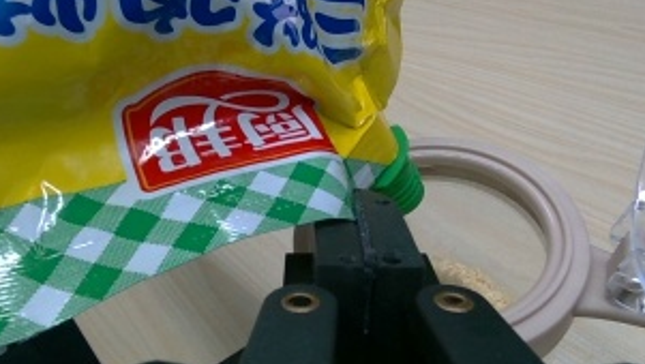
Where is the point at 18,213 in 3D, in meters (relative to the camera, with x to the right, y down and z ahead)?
(-0.052, 0.005, 0.077)

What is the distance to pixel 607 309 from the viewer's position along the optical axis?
0.362 ft

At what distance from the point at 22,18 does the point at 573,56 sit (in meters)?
0.38

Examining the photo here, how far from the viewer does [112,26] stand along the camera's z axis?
80mm

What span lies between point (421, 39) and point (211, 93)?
35.1 centimetres

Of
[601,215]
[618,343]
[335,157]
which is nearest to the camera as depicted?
[335,157]

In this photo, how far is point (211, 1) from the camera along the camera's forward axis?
0.10 meters

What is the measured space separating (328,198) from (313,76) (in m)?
0.02

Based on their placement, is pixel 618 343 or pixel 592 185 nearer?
pixel 618 343

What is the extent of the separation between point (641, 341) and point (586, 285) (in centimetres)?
11.1

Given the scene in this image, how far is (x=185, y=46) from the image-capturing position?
8.3 centimetres

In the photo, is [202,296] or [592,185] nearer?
[202,296]

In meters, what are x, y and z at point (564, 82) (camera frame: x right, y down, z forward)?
(0.170, -0.070, 0.332)

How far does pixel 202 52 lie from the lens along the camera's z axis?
0.279 ft

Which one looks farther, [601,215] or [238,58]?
[601,215]

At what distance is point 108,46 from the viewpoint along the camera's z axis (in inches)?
3.06

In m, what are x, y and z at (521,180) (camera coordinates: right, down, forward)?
(0.058, 0.000, 0.138)

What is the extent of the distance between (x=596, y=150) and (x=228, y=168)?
0.26 m

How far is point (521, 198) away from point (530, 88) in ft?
0.74

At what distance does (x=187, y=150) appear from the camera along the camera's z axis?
0.285ft

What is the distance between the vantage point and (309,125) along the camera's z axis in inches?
3.73

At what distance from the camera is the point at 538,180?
13.5 cm

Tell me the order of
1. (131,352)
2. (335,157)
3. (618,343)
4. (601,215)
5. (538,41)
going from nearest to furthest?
1. (335,157)
2. (618,343)
3. (131,352)
4. (601,215)
5. (538,41)
